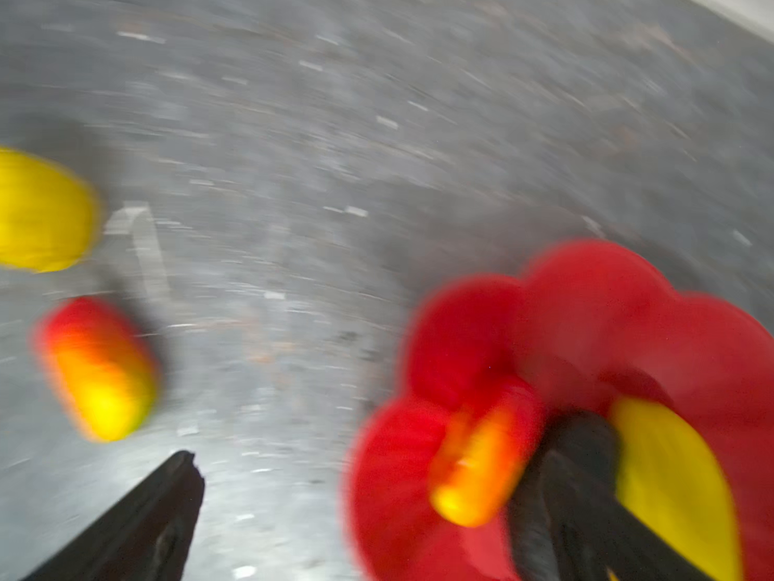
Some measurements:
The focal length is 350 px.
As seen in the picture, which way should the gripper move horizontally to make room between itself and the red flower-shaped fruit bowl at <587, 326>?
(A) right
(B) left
B
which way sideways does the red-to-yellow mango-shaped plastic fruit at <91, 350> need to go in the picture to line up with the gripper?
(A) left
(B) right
B
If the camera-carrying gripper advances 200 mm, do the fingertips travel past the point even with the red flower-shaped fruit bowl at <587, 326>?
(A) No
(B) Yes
B
